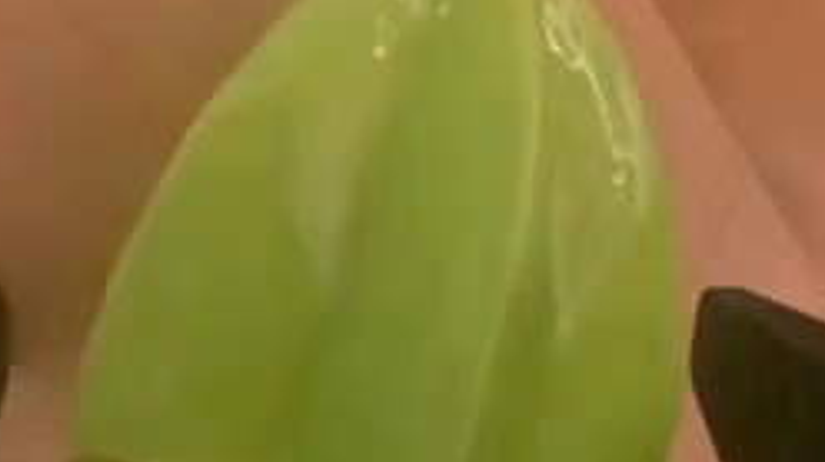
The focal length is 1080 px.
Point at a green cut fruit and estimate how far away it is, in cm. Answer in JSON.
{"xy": [380, 380], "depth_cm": 8.1}
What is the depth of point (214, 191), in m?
0.084
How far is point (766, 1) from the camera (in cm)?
11.2
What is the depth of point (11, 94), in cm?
10.5
